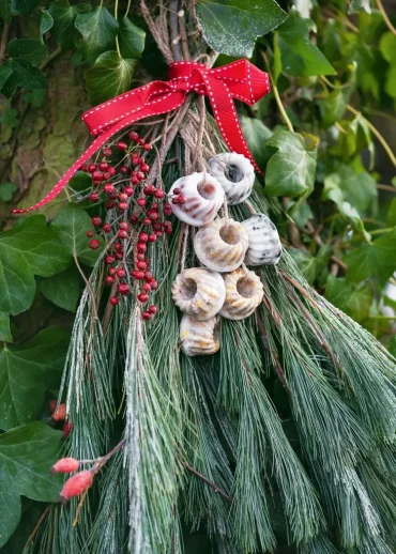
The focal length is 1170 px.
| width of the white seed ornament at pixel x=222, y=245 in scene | 44 mm |
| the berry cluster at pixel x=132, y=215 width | 63 mm |
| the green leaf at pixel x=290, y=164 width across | 43 mm |
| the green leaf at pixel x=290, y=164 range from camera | 1073 mm |
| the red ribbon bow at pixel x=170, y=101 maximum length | 246 mm |
